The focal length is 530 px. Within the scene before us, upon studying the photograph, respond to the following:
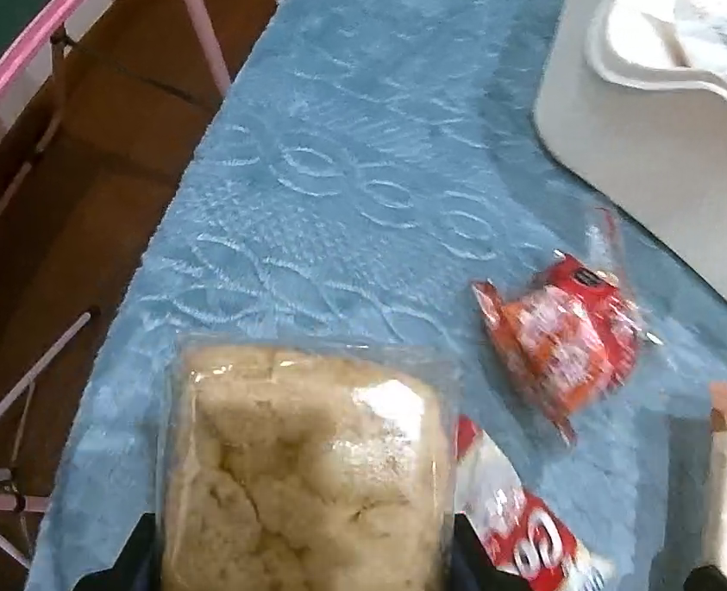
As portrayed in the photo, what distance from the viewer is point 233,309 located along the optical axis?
0.505 feet

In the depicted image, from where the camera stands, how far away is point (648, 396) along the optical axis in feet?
0.596

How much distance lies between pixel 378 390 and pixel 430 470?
0.019m

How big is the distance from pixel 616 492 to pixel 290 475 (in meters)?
0.136

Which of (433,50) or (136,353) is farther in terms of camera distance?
(433,50)

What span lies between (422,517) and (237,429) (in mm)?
40

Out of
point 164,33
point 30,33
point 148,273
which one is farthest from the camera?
point 164,33

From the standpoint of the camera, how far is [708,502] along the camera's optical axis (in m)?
0.146

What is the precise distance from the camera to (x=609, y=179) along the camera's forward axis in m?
0.186

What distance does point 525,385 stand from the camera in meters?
0.163

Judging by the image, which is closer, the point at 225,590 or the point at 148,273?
the point at 225,590

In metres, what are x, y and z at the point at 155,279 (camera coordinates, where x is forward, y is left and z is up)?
(0.152, 0.062, 0.006)

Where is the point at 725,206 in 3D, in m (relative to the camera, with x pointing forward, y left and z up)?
(0.158, -0.131, 0.038)

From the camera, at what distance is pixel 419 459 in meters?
0.100

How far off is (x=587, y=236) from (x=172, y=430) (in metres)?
0.162

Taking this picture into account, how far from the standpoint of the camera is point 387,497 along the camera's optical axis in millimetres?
96

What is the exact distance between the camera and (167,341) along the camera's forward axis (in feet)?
0.483

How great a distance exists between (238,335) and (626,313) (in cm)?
12.2

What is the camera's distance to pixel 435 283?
0.171 m

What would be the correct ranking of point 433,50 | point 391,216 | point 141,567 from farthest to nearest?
point 433,50, point 391,216, point 141,567

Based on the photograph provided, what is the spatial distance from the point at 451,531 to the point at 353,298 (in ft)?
0.266

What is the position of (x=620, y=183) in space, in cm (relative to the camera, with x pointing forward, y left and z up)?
(18.4, -9.8, 4.6)

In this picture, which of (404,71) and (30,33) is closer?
(404,71)
